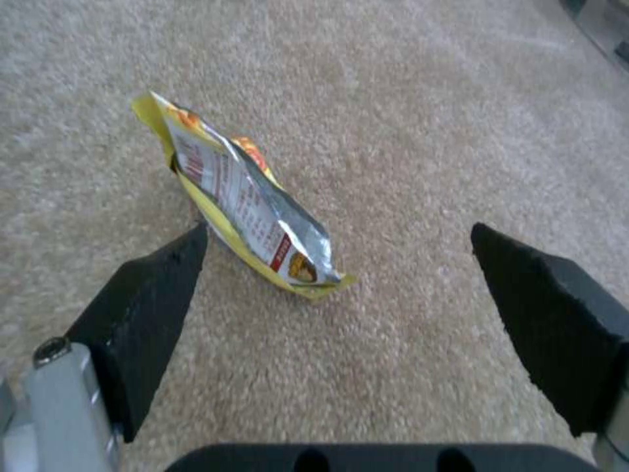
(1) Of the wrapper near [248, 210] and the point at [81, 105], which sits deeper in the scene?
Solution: The farther one is the point at [81, 105].
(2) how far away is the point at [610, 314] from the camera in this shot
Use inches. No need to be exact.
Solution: Roughly 3 inches.
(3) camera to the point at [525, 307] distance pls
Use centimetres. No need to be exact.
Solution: 10 centimetres from the camera.
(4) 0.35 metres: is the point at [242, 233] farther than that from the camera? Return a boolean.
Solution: false
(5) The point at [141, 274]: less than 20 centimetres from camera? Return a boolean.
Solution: true
